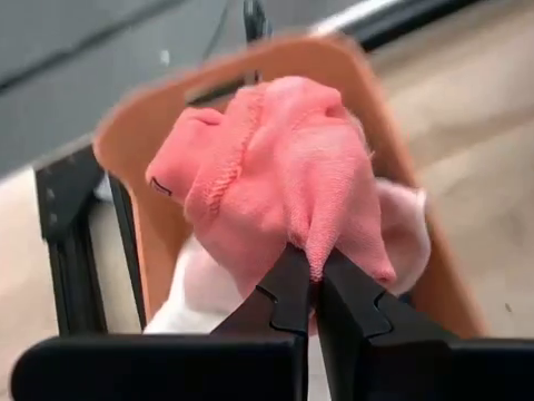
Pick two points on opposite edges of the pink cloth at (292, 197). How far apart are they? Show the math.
Physical size ≈ 6.4 cm
Endpoints: (214, 259), (363, 143)
Apparent size = sqrt((363 - 214)^2 + (259 - 143)^2) = 189 px
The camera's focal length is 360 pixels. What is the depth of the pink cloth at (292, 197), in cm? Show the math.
Depth = focal length * physical size / apparent size = 360 * 6.4 / 189 = 12.2 cm
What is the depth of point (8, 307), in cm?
27.7
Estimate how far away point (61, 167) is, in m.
0.28
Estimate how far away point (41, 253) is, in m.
0.29
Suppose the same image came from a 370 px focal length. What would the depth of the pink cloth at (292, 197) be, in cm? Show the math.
Depth = focal length * physical size / apparent size = 370 * 6.4 / 189 = 12.5 cm
